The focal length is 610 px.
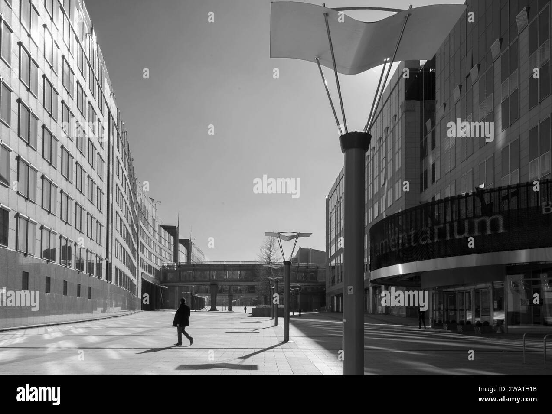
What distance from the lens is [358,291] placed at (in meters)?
8.20

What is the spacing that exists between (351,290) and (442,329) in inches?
1346

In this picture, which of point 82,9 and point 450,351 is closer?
point 450,351

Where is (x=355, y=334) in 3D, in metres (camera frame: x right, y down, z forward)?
(1.07, 1.72, 8.23)

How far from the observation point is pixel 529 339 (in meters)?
28.3

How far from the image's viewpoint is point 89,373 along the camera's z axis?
13.1m

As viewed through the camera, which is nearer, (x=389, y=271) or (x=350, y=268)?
(x=350, y=268)

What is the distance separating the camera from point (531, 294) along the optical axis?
31.1 metres

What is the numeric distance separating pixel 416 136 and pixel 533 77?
80.0ft

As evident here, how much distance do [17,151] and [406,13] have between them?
30.3 metres

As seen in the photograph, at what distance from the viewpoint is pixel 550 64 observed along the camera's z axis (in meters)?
29.2

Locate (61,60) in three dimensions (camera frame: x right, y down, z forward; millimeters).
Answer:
(-15906, -10917, 45487)

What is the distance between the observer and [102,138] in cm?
6558

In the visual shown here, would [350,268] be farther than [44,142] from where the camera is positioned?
No

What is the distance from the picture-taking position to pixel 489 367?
607 inches

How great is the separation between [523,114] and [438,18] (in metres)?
25.1

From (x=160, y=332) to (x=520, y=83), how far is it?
2276 centimetres

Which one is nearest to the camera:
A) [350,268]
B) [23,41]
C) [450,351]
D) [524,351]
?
[350,268]

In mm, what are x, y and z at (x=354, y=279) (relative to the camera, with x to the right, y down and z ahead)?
(1052, 976, 8202)

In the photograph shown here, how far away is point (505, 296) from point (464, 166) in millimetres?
11516

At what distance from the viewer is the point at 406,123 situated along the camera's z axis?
56018 mm

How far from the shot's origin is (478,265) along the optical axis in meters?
31.4

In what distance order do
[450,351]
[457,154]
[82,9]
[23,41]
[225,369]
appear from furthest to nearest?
1. [82,9]
2. [457,154]
3. [23,41]
4. [450,351]
5. [225,369]
